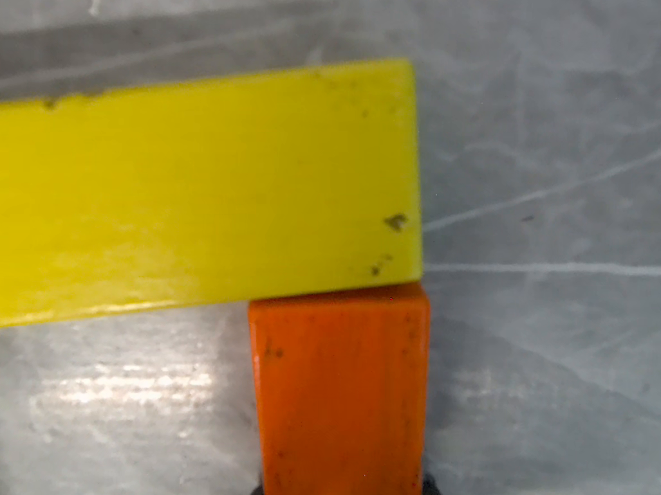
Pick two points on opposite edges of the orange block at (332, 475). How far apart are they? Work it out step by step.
True size: about 2.8 cm
Opposite edges: (264, 482), (421, 468)
Size in pixels = sqrt((421 - 264)^2 + (482 - 468)^2) = 158 px
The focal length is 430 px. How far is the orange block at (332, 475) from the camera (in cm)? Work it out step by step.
Depth = focal length * true size / size in pixels = 430 * 2.8 / 158 = 7.6 cm
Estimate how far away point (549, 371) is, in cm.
8.9
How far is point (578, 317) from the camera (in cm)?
8.6
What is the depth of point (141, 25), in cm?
6.7
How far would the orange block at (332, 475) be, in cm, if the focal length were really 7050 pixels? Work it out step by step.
Depth = focal length * true size / size in pixels = 7050 * 2.8 / 158 = 124.9 cm
